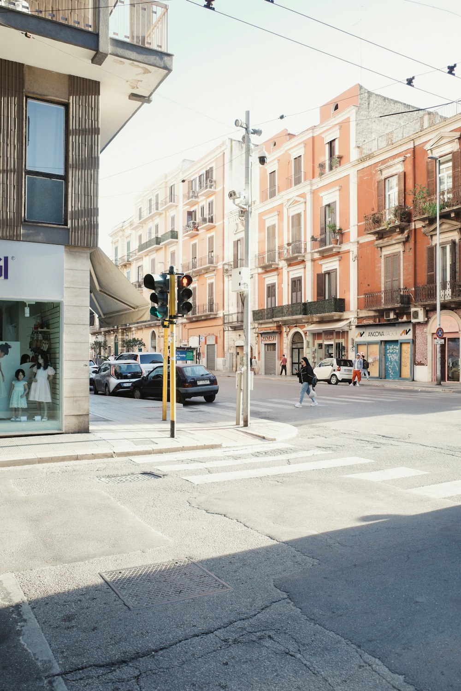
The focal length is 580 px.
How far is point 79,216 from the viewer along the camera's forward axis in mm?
11328

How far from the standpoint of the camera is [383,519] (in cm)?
547

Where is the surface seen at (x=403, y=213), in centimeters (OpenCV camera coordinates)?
(967, -738, 3244)

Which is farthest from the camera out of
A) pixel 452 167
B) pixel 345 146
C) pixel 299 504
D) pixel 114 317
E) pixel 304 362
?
pixel 345 146

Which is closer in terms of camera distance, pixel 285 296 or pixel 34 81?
pixel 34 81

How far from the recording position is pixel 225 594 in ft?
12.5

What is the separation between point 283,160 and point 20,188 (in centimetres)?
3562

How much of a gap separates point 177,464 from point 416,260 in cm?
2690

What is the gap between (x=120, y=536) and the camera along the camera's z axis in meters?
5.01

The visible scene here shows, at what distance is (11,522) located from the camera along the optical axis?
17.8 feet

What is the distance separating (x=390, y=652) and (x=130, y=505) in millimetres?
3560

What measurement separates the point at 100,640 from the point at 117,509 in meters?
2.70

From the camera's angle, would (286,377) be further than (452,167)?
Yes

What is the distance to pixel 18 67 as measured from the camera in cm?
1081

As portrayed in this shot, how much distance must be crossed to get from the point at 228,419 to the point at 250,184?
5662 mm

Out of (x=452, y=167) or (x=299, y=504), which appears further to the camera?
(x=452, y=167)

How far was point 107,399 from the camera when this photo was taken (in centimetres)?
2219

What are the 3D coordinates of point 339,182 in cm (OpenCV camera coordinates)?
(718, -1074, 3828)

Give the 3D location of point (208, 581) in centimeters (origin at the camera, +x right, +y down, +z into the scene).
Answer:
(-15, 165, 405)

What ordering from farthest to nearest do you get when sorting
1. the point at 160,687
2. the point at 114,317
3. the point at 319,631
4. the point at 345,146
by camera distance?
the point at 345,146 > the point at 114,317 > the point at 319,631 > the point at 160,687

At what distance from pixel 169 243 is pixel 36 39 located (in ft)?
163

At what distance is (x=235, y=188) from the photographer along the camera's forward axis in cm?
1305

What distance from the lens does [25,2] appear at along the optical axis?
1037 cm
